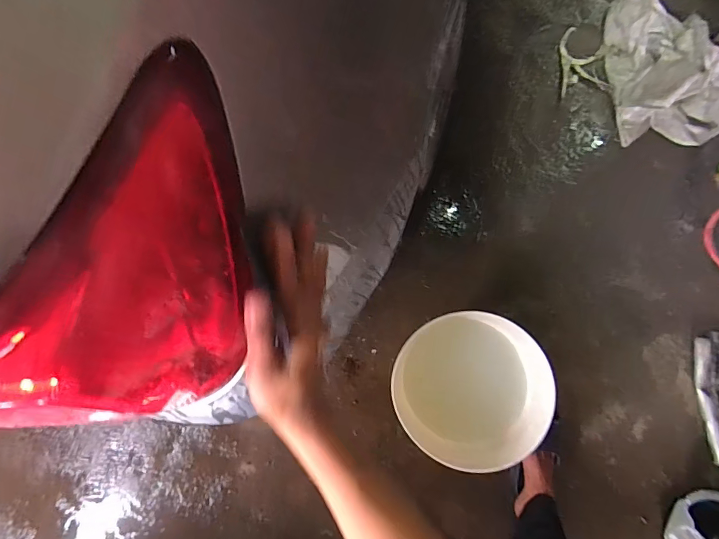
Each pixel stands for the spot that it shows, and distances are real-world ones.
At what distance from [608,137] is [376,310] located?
793 millimetres

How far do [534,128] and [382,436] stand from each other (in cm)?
94.6

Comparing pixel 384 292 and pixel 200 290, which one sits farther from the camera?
pixel 384 292

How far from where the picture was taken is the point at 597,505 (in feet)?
3.418

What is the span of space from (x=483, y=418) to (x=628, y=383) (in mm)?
405

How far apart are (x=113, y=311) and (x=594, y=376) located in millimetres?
1145

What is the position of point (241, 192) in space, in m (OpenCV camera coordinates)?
(-0.077, -0.050, 0.273)

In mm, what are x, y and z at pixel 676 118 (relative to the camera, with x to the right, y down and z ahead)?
(811, -386, 1041)

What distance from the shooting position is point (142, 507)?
1.139 m

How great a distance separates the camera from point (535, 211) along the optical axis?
109.3cm

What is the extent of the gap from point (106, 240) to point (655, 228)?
1292 millimetres

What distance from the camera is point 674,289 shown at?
1.013 meters

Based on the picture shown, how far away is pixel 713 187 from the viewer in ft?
3.260

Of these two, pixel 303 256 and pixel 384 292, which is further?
pixel 384 292

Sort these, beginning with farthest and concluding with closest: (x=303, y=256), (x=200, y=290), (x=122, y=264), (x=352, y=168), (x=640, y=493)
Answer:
(x=640, y=493)
(x=352, y=168)
(x=303, y=256)
(x=200, y=290)
(x=122, y=264)

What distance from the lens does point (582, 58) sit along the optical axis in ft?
3.700

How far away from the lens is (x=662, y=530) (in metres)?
0.960

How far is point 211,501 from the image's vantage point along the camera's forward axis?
112.4 centimetres

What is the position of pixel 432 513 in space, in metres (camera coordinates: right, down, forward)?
(0.206, 0.690, 1.145)

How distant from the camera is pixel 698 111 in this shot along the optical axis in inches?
40.53

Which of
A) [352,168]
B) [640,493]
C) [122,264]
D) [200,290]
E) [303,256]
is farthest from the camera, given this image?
[640,493]

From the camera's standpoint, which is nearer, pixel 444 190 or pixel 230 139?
pixel 230 139

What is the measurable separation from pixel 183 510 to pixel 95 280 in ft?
3.825
